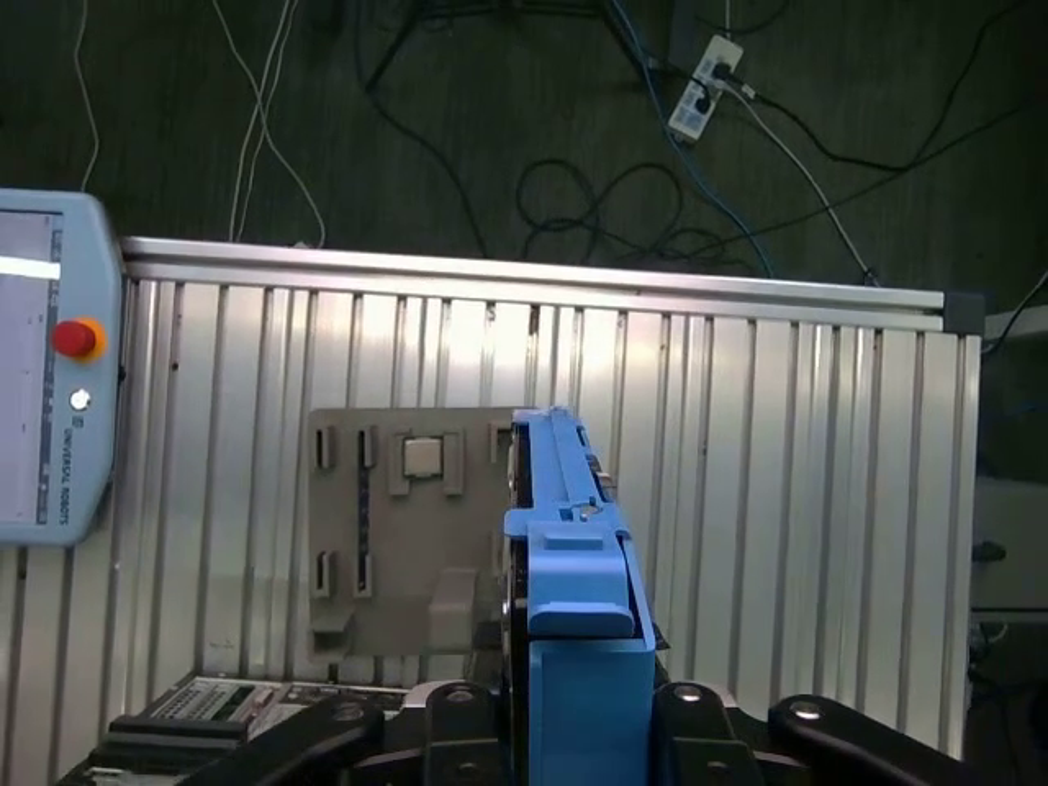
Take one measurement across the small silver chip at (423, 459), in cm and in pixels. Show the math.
Physical size: about 3.5 cm
Endpoints: (423, 438), (423, 478)
Size in pixels = 478 - 438 = 40 px
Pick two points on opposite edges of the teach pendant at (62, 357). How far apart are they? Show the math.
Physical size: about 29.5 cm
Endpoints: (62, 192), (62, 546)
Size in pixels = 546 - 192 = 354 px
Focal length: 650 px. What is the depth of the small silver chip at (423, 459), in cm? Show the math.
Depth = focal length * physical size / size in pixels = 650 * 3.5 / 40 = 56.9 cm
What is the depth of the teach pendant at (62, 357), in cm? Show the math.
Depth = focal length * physical size / size in pixels = 650 * 29.5 / 354 = 54.2 cm
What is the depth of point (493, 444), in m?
0.567
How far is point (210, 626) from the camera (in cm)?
57.3
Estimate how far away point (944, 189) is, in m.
1.484
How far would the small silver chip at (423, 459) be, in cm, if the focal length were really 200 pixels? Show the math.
Depth = focal length * physical size / size in pixels = 200 * 3.5 / 40 = 17.5 cm
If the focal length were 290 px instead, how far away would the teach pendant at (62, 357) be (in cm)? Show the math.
Depth = focal length * physical size / size in pixels = 290 * 29.5 / 354 = 24.2 cm
